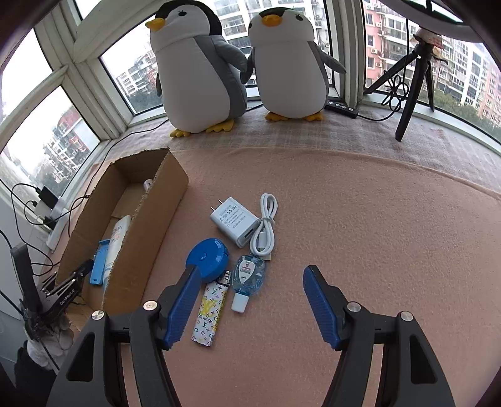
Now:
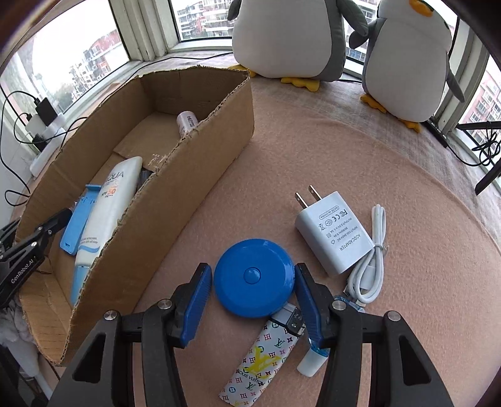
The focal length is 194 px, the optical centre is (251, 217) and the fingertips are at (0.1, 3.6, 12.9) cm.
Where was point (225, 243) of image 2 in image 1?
[185, 249]
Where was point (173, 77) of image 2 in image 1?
[133, 159]
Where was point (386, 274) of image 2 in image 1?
[285, 235]
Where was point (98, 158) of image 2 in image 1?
[102, 223]
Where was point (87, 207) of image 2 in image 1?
[103, 254]
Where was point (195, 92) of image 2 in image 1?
[149, 165]
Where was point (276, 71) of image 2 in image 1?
[201, 126]
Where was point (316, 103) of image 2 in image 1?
[230, 140]
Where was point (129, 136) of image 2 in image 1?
[119, 204]
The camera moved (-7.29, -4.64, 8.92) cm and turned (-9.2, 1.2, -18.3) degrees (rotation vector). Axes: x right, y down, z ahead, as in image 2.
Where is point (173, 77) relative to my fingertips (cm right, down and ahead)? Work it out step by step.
Match in image 1: (133, 159)
Lens distortion: too large to triangulate
Estimated depth: about 15.2 cm
Right of the camera: about -8.2 cm
Down from the camera: about -14.8 cm
Offset = (right, down, depth) - fingertips = (-8.2, -14.8, 15.2) - (0.1, 3.6, 12.9) = (-8.3, -18.4, 2.3) cm
Would closing now pinch that exact spot? no
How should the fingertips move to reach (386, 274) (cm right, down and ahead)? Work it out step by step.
Match in image 1: (285, 235)
Lens distortion: too large to triangulate
Estimated depth: about 11.6 cm
Right of the camera: about 10.2 cm
Down from the camera: about 4.3 cm
Offset = (right, down, depth) - fingertips = (10.2, 4.3, 11.6) - (0.1, 3.6, 12.9) = (10.1, 0.7, -1.3) cm
Would closing now pinch that exact spot? no
